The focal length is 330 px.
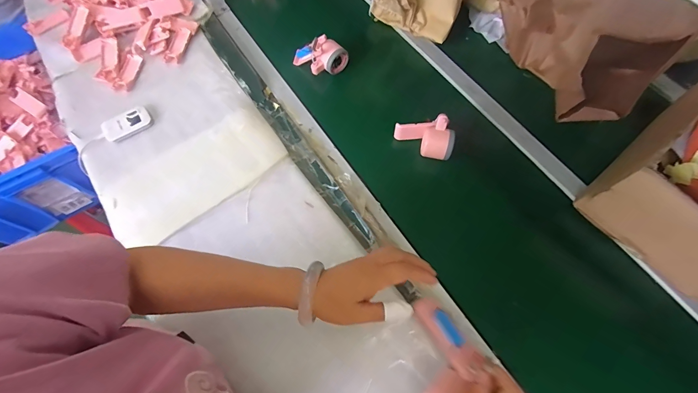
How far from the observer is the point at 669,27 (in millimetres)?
533

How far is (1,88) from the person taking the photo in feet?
2.665

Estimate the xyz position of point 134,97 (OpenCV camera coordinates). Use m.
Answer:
(-0.478, -0.221, 0.717)

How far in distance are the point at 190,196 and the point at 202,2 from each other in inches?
21.80

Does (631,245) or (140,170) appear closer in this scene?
(631,245)

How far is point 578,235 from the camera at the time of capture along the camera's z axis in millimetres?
644

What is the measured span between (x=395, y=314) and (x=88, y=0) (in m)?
1.012

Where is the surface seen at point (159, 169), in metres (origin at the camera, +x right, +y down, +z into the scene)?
(-0.379, -0.054, 0.644)

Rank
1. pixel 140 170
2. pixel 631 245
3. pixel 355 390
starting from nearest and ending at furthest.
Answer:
pixel 355 390 < pixel 631 245 < pixel 140 170

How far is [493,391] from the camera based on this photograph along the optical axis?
350 millimetres

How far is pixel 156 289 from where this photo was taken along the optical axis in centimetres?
32.3

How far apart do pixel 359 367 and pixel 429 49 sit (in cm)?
69.4

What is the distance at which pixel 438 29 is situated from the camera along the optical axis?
0.760 metres

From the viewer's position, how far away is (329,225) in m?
0.616

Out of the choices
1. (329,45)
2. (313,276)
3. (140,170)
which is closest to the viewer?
(313,276)

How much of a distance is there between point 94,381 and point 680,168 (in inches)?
29.77

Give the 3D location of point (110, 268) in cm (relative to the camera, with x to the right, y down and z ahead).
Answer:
(-20.6, 6.2, 27.6)

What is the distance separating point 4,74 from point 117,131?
0.499 meters

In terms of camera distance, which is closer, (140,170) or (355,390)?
(355,390)

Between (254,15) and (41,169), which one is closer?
(41,169)

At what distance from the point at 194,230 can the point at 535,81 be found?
0.774 metres

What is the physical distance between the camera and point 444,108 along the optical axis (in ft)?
2.972

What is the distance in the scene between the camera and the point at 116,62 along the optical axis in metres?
0.743
